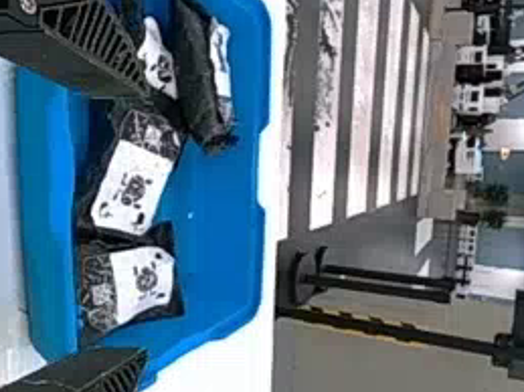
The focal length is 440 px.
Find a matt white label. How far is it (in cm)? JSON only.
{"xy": [138, 168], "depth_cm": 33.1}
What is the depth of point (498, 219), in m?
11.038
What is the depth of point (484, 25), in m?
8.407
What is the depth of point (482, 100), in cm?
905.5
